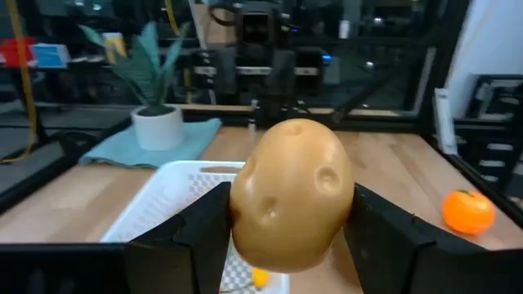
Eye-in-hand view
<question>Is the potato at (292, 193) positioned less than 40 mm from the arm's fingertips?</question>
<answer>yep</answer>
